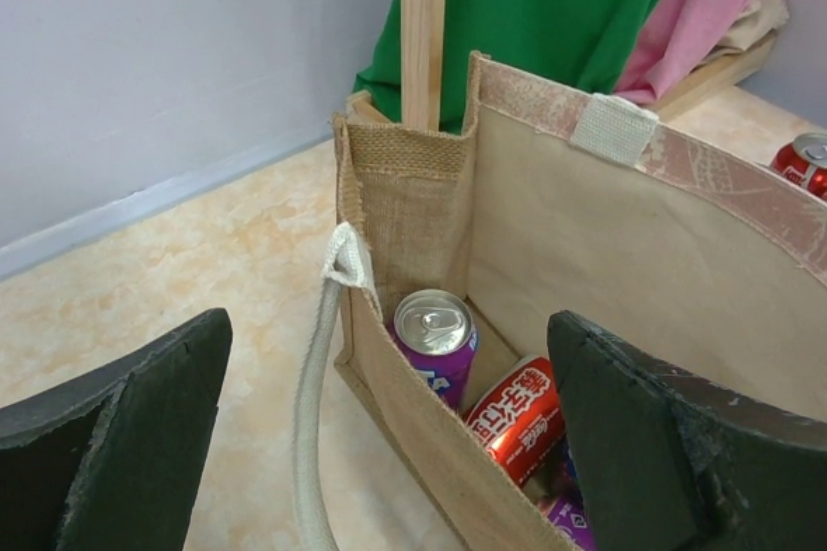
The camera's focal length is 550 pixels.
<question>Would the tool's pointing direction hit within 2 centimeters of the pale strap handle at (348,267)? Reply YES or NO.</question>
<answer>NO</answer>
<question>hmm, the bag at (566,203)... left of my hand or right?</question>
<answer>right</answer>
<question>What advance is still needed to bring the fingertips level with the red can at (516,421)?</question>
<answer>7.5 centimeters</answer>
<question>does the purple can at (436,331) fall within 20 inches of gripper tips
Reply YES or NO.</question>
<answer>YES</answer>
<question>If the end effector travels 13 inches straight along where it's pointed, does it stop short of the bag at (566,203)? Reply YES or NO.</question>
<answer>NO</answer>
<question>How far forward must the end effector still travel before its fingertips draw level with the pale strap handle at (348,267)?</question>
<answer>6.0 centimeters</answer>
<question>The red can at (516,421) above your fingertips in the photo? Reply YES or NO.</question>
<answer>NO</answer>
